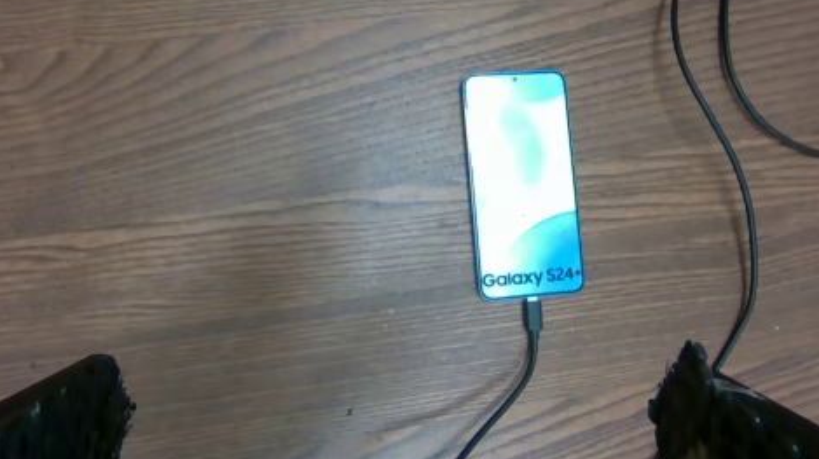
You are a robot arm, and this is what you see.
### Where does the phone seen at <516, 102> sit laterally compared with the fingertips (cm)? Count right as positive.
+8.0

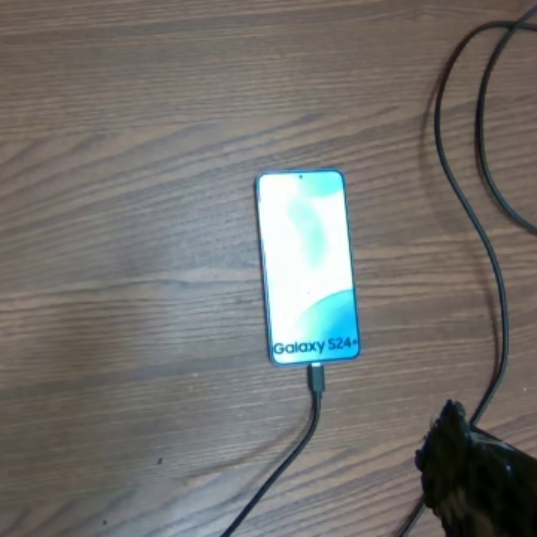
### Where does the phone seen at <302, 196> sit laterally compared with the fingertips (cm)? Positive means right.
+8.0

